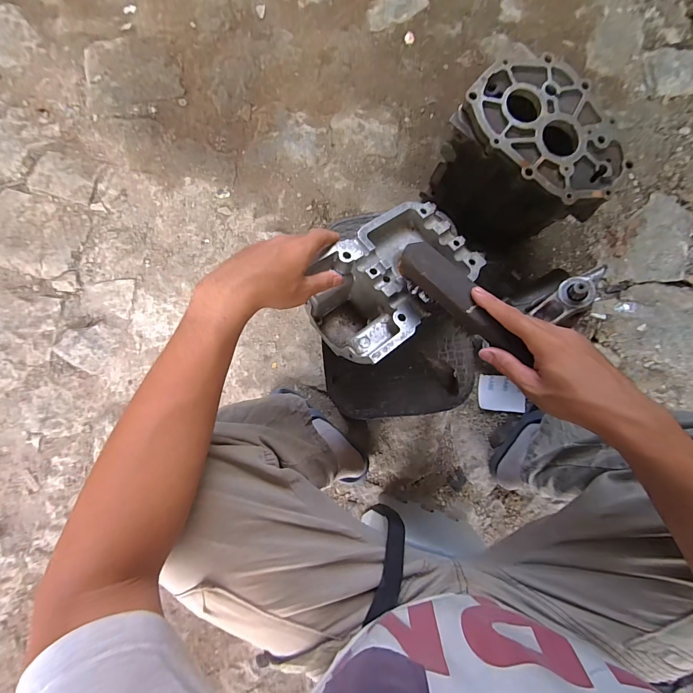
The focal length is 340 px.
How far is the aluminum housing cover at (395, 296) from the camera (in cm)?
43.8
